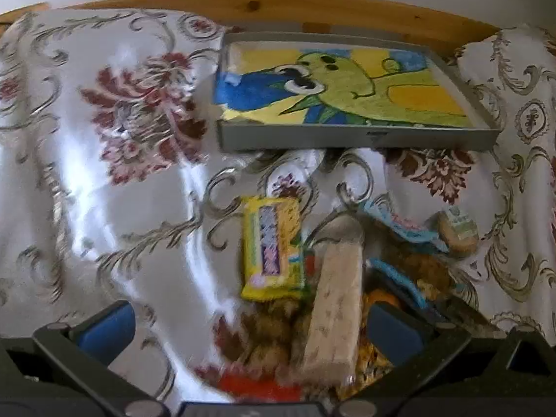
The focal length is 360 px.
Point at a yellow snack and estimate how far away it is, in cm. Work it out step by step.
Location: (271, 222)
Edge pixels: (243, 249), (301, 250)
Size in the image = √((301 - 243)² + (250 - 249)²) = 58 px
True size ≈ 5.2 cm
Distance from the camera = focal length · true size / size in the image = 360 · 5.2 / 58 = 32.3 cm
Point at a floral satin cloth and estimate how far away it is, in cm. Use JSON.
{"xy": [67, 180], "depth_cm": 29.7}
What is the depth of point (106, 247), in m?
0.301
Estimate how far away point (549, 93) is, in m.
0.357
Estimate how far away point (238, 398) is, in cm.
23.5
